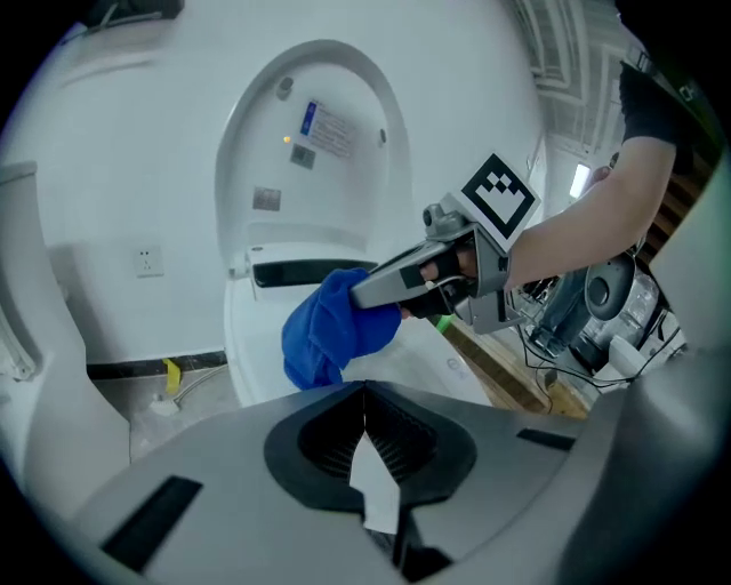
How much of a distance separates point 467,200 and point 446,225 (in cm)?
3.2

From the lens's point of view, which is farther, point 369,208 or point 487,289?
point 369,208

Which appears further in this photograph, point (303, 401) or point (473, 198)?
point (473, 198)

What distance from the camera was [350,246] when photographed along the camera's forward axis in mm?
442

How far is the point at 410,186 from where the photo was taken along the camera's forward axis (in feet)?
1.347

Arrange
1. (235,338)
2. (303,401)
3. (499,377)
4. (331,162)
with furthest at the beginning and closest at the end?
(499,377) > (331,162) > (235,338) > (303,401)

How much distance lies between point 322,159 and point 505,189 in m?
0.348

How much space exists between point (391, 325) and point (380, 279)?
52mm

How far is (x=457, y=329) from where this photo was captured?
3.174 feet

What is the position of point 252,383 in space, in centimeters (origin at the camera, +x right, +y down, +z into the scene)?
(-13.0, 10.5, 16.6)

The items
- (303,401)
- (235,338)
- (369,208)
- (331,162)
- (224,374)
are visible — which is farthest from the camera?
(224,374)

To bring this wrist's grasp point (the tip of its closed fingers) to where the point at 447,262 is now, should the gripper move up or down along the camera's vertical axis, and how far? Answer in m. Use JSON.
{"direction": "up", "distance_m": 0.079}

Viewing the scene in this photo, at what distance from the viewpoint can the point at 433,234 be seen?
0.532 feet

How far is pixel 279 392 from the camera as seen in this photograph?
173 millimetres

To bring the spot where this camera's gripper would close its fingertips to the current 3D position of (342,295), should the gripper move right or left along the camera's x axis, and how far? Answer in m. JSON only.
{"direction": "left", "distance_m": 0.029}

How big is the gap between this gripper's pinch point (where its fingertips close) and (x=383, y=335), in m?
0.062

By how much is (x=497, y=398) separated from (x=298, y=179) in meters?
1.169

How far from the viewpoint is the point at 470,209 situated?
0.344ft

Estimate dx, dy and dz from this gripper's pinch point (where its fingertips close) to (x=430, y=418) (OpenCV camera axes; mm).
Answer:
(18, -2, -51)

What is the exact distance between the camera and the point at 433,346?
347 mm

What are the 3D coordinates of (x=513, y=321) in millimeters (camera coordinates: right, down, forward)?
(151, 30, 144)

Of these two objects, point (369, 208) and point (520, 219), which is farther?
point (369, 208)

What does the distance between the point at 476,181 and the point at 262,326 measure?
293mm

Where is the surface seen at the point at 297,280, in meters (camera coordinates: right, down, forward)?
(-0.116, -0.021, 0.283)

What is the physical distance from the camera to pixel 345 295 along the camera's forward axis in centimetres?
15.9

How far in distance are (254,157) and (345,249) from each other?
0.278 m

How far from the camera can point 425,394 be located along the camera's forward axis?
0.084 metres
